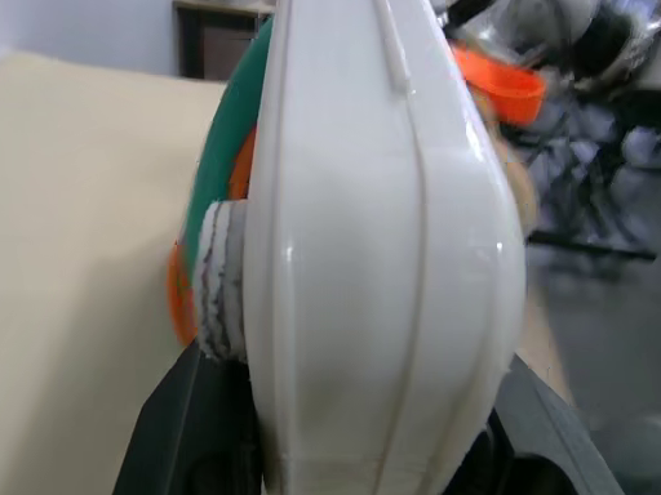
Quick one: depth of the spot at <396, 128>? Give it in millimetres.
60 millimeters, roughly.
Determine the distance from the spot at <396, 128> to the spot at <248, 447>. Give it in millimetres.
The distance is about 42 millimeters.
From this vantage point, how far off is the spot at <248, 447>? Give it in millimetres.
Estimated at 60 millimeters.
